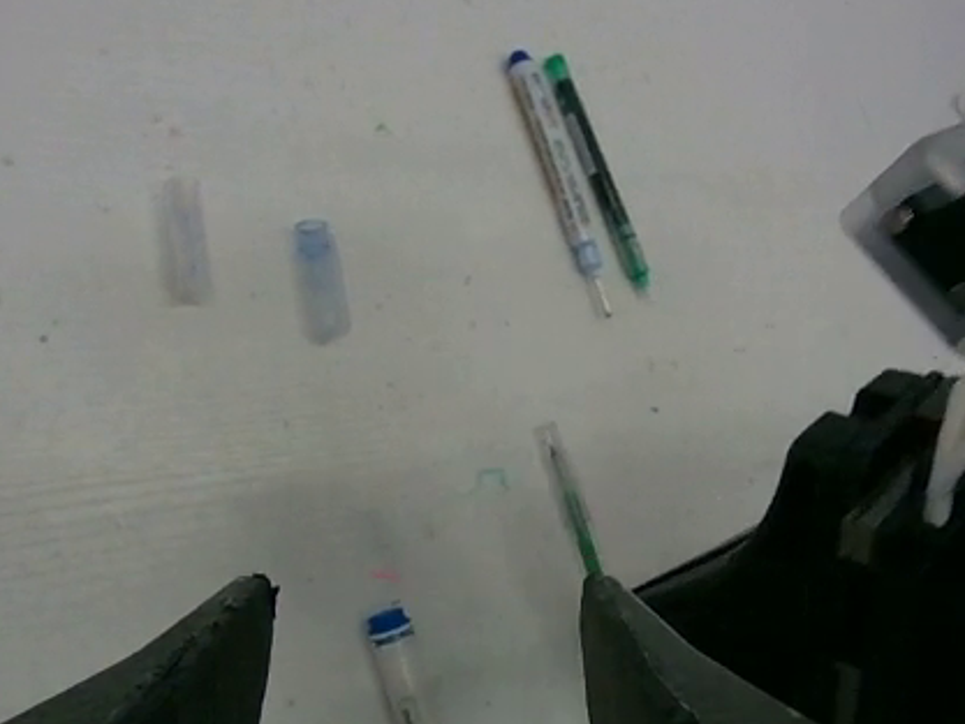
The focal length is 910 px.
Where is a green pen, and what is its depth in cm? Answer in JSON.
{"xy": [625, 244], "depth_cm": 41.6}
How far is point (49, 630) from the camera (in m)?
0.259
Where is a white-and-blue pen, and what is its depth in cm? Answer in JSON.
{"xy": [389, 628], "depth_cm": 31.3}
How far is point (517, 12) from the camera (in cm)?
41.7
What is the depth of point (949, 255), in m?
0.160
